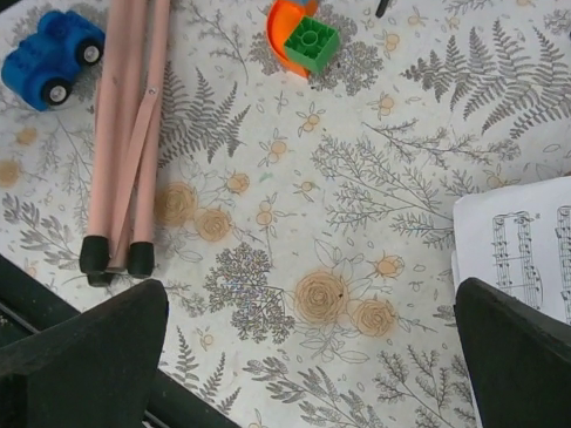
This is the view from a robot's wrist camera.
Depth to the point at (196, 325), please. 15.3 in.
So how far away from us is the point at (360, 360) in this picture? 13.8 in.
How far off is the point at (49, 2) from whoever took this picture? 21.1 in.
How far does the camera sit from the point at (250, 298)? 15.2 in.
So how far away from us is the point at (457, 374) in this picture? 13.1 in.
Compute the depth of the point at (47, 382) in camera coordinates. 3.4 in.
